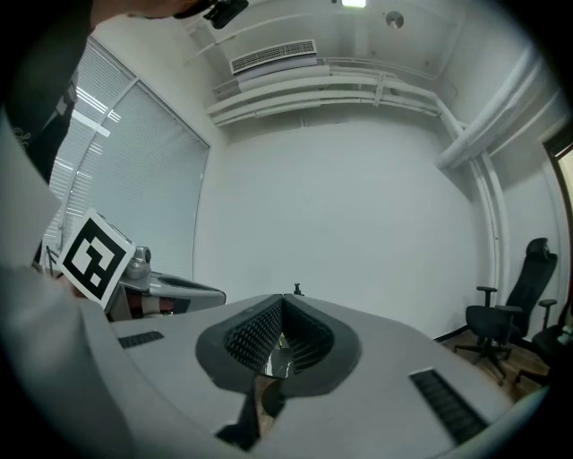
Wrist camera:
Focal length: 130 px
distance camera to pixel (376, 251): 1075 millimeters
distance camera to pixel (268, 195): 1399 millimeters
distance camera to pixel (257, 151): 1534 millimeters
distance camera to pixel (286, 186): 1366 millimeters
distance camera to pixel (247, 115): 1329 millimeters
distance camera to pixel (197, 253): 1186 millimeters
